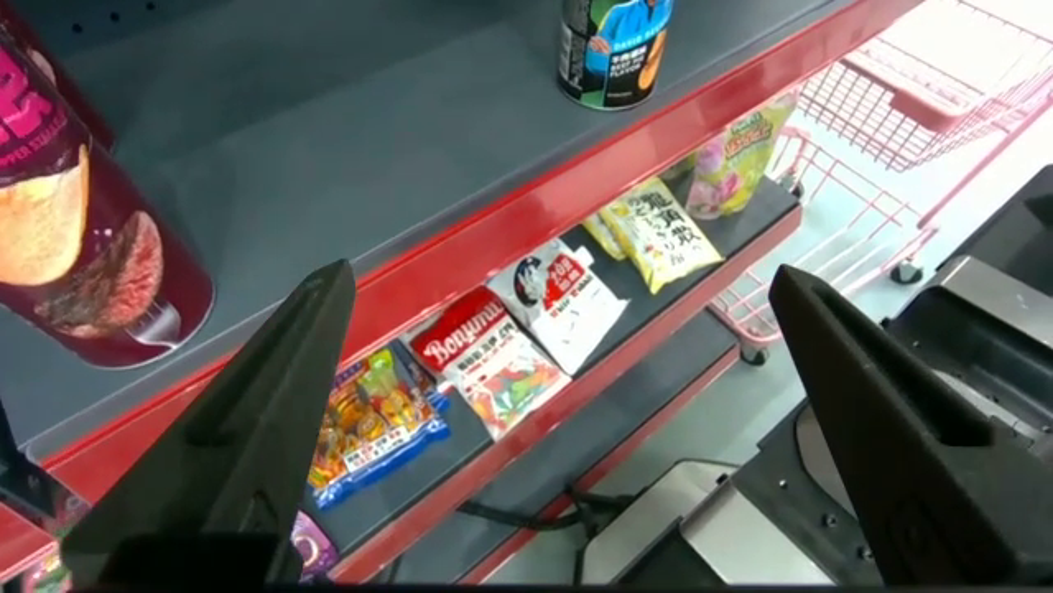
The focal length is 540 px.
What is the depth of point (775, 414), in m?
1.275
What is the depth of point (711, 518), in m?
0.327
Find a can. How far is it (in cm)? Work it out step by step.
Location: (612, 35)
Edges: (560, 55), (662, 55)
Apparent span = 662 - 560 = 102 px
Real span ≈ 6.2 cm
Distance = focal length · real span / apparent span = 540 · 6.2 / 102 = 32.8 cm
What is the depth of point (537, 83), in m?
0.363
